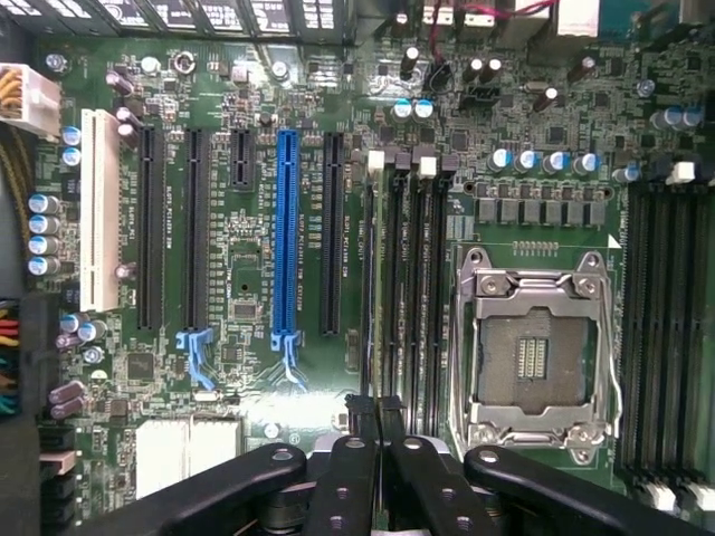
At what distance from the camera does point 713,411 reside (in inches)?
8.32

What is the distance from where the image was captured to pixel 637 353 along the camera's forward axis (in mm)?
209

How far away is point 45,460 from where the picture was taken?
0.19 m

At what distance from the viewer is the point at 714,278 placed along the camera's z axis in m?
0.21

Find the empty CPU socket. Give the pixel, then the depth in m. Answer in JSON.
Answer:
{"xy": [535, 352], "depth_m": 0.207}

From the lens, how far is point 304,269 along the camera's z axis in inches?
8.06

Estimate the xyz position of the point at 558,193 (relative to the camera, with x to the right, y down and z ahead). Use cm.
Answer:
(9.5, -3.8, 20.7)

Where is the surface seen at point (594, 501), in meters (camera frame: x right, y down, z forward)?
(0.044, 0.042, 0.080)

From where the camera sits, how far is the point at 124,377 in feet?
0.67

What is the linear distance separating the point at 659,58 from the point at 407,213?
5.59 inches

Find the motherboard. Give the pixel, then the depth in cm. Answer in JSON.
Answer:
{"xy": [235, 280], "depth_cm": 20.4}

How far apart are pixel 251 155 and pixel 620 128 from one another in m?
0.17

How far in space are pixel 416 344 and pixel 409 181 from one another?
0.247 ft

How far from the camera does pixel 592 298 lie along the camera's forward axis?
203 mm

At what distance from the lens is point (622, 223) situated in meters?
0.21

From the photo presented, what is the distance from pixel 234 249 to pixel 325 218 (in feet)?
0.15
